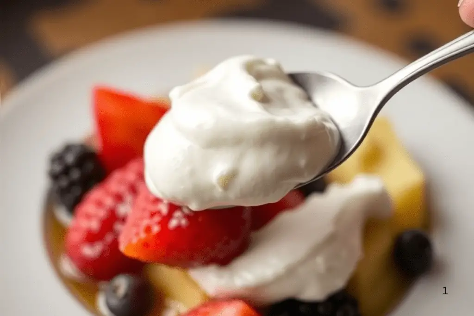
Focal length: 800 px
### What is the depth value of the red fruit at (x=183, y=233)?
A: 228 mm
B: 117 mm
A

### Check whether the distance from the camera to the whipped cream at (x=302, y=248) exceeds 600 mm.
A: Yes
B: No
B

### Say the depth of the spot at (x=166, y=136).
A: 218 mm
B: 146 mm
A

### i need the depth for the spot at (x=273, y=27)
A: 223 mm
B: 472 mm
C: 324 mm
C

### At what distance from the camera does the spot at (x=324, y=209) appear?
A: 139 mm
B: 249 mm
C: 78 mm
B

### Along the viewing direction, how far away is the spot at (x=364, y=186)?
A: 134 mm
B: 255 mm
B

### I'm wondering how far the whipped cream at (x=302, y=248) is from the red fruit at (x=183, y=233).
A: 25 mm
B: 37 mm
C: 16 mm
B

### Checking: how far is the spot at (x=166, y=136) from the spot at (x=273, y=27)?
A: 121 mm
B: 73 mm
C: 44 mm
A

